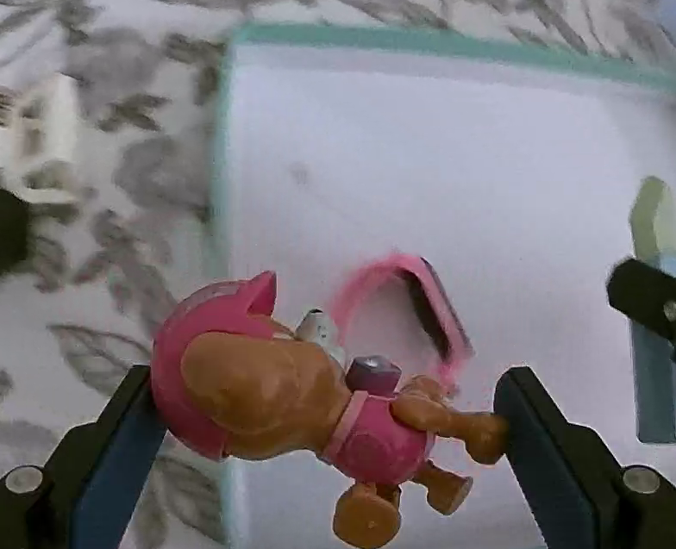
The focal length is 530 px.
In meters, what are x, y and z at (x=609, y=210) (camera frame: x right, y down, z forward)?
(0.143, -0.031, 0.252)

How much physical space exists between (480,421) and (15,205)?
184 mm

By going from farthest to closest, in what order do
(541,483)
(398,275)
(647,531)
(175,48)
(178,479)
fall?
(175,48) > (398,275) > (178,479) > (541,483) > (647,531)

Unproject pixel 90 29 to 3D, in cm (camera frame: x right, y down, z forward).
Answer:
(-13.1, -12.8, 23.7)

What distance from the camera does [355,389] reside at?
10.1 cm

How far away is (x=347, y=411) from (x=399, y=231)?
0.462 ft

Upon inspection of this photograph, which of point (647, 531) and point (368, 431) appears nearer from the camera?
point (647, 531)

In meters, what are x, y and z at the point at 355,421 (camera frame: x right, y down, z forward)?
(0.003, 0.027, 0.096)

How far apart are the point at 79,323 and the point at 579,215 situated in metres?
0.238

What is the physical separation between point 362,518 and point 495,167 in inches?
7.68

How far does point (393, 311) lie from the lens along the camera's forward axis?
216mm

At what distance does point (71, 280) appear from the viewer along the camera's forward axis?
20.1 cm

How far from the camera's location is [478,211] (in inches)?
9.36

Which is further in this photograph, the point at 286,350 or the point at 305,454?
the point at 305,454

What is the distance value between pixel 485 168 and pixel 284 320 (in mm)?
121

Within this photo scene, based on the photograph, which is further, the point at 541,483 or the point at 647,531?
the point at 541,483

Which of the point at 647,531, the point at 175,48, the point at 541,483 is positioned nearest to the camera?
the point at 647,531

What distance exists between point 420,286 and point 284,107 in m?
0.106

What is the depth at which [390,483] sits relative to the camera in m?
0.096

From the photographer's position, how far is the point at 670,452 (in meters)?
0.217

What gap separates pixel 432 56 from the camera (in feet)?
0.802

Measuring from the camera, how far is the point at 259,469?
190mm

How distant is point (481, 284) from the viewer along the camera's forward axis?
227 mm
